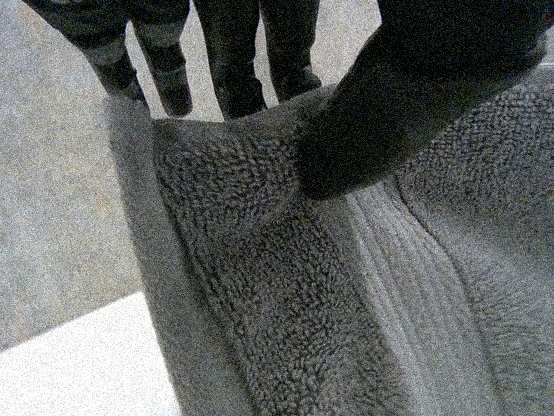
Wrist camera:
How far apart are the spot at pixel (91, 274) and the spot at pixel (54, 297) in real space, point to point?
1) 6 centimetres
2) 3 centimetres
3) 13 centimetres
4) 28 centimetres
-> 1
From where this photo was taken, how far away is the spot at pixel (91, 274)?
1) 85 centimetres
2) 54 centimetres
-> 2
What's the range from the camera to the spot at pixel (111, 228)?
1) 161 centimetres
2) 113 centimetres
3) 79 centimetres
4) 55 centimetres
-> 4
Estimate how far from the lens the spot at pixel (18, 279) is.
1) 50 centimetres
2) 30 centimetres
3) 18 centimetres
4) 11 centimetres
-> 1
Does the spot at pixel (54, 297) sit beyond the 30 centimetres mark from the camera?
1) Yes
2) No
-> 1
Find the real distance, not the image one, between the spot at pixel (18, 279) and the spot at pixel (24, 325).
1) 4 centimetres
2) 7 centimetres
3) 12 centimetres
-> 2
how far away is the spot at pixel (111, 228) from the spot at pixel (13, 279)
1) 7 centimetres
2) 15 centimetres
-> 2
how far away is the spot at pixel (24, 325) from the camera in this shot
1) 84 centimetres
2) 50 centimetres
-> 2
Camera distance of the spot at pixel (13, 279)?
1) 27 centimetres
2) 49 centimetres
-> 2
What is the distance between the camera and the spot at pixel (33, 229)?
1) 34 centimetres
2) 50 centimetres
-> 2
